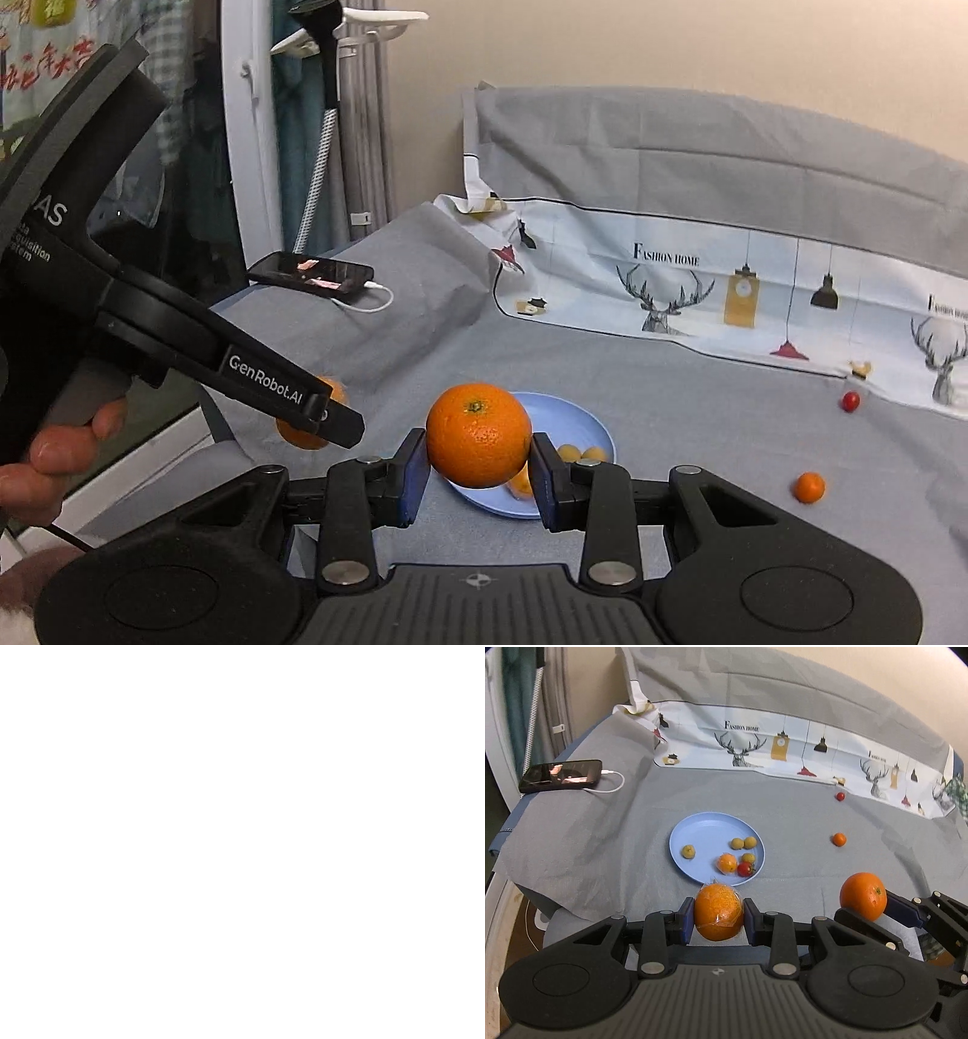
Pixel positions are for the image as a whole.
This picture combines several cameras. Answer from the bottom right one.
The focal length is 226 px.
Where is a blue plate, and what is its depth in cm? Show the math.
Position in the image: (696, 831)
Endpoints: (668, 845), (764, 852)
Apparent size = sqrt((764 - 668)**2 + (852 - 845)**2) = 96 px
Physical size ~ 19.6 cm
Distance from the camera = focal length * physical size / apparent size = 226 * 19.6 / 96 = 46.1 cm
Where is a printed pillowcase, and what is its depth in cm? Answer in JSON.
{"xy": [787, 749], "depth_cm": 75.1}
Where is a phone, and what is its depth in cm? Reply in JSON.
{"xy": [561, 776], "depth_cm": 30.0}
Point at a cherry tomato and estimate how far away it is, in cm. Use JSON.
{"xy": [840, 795], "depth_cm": 67.1}
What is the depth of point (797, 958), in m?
0.063
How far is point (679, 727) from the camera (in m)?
0.662
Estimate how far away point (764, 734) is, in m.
0.714
